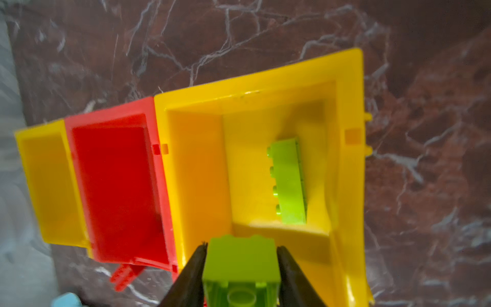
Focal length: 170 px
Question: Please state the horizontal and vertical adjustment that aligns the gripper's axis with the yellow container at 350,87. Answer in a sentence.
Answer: The gripper should go 50 mm to the right and 78 mm up.

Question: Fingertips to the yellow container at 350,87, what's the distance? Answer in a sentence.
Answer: I'd put it at 94 mm.

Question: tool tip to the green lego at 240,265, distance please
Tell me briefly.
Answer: Around 19 mm to the green lego at 240,265.

